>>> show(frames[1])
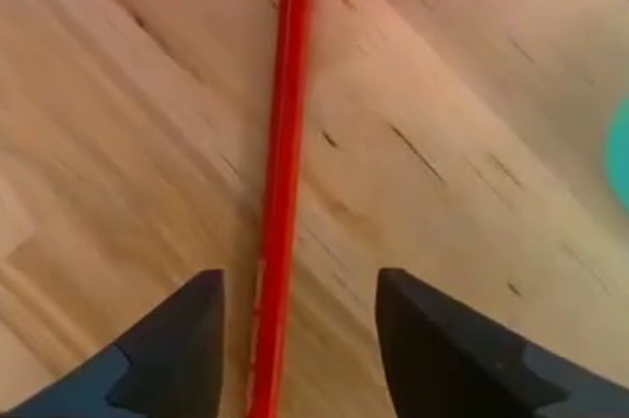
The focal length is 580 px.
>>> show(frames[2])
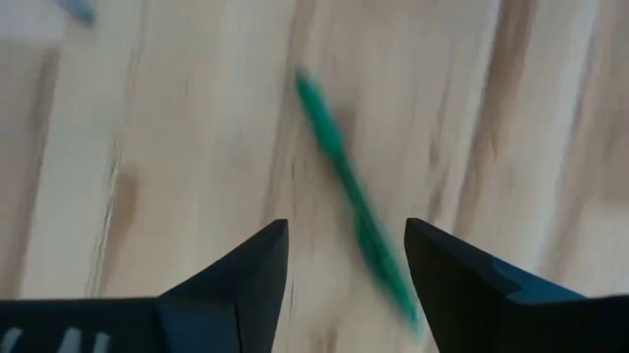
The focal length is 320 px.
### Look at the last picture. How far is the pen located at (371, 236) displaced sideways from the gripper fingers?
right 1.4cm

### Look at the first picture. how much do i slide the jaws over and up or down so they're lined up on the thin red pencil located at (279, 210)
left 0.5cm, up 0.4cm

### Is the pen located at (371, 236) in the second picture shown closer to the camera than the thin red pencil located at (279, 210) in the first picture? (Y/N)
N

